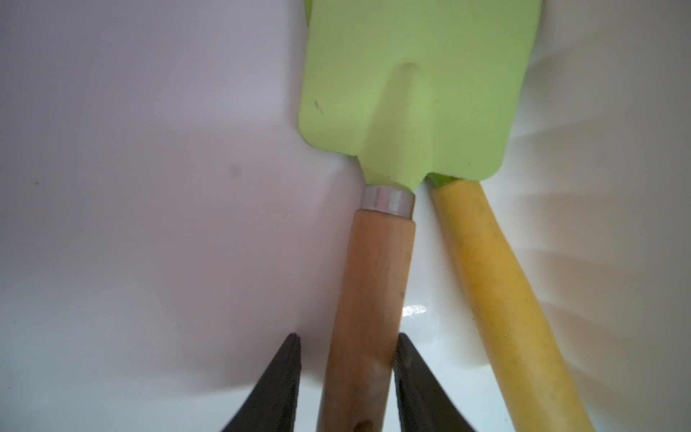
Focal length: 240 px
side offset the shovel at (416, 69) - Right by 2.2 centimeters.
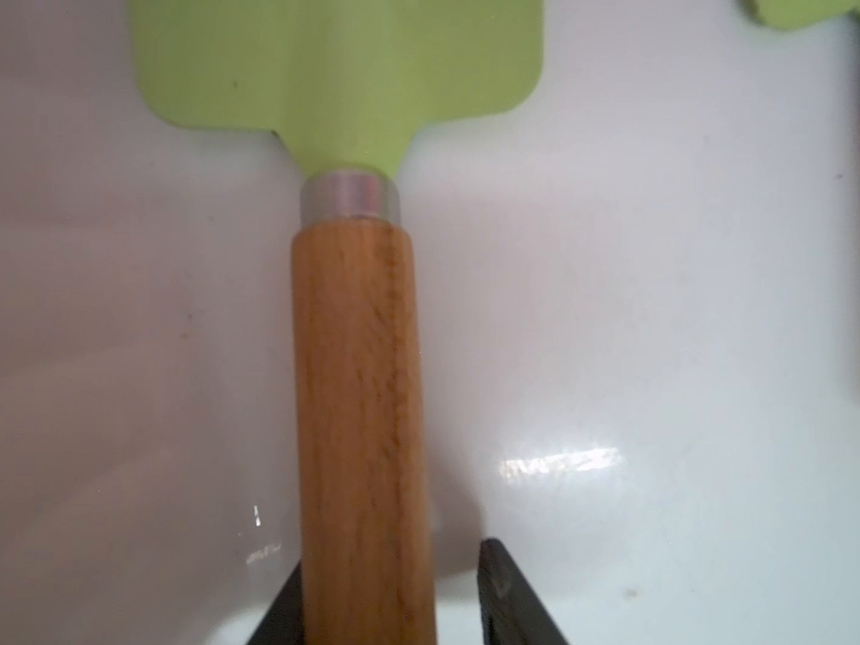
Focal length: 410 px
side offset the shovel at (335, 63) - Left by 1.2 centimeters.
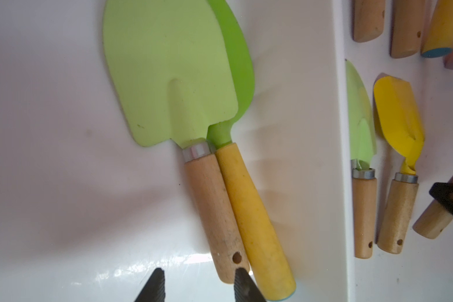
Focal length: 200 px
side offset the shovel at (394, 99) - Right by 21.3 centimeters.
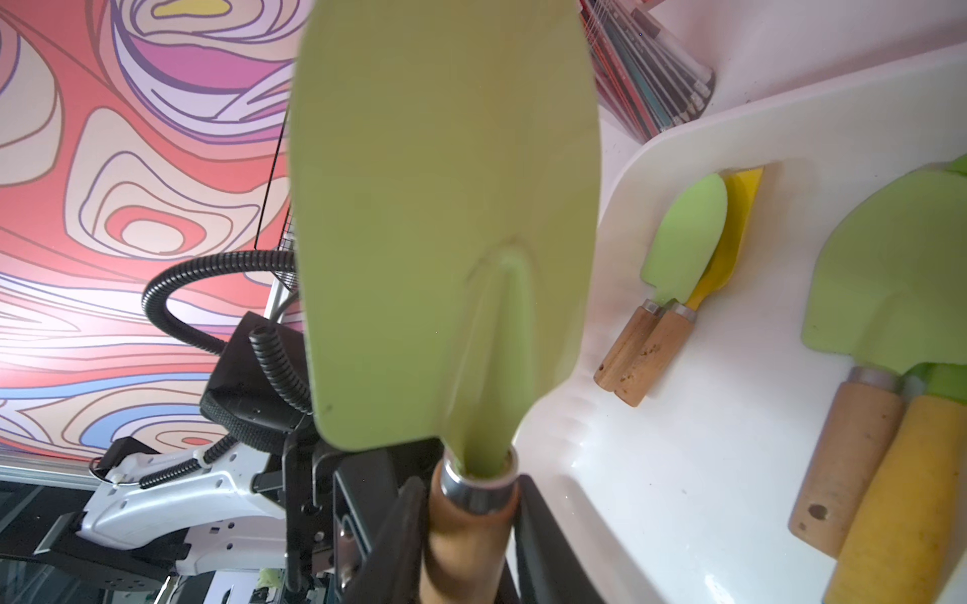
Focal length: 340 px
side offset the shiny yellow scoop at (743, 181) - Right by 20.4 centimeters.
